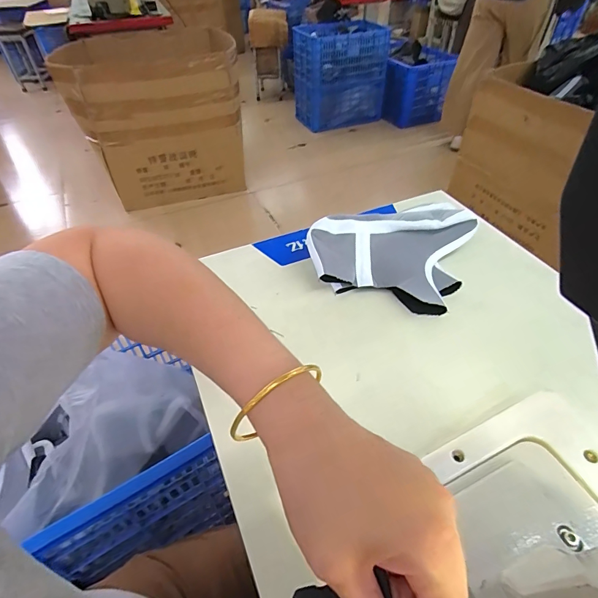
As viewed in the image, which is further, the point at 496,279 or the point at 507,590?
the point at 496,279

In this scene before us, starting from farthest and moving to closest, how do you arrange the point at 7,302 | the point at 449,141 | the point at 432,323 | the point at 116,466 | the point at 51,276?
the point at 449,141
the point at 116,466
the point at 432,323
the point at 51,276
the point at 7,302

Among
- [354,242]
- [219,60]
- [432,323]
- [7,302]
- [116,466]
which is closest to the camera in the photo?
[7,302]

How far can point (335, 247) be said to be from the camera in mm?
550

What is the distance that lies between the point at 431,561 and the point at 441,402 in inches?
11.20

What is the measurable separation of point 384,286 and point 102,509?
48.2cm

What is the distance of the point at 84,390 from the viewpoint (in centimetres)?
56.8

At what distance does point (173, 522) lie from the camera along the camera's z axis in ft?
2.211

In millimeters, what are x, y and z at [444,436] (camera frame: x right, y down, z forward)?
(150, 141, 392)

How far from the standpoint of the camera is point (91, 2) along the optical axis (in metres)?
2.082

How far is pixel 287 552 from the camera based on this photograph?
0.328m

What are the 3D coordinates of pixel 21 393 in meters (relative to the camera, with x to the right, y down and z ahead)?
(-0.150, 0.051, 0.205)

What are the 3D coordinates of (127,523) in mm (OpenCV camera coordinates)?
(-277, 362, 616)

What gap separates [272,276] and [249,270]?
3.9 cm

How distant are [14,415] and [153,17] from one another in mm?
2459

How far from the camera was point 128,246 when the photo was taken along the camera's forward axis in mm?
265

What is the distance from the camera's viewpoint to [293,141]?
2.673m

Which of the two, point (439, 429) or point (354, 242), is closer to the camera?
point (439, 429)

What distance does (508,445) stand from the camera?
373mm

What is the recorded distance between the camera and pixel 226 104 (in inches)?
74.60

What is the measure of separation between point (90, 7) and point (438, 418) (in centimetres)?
270.2

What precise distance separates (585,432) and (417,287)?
0.248 m

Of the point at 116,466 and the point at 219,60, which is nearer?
the point at 116,466
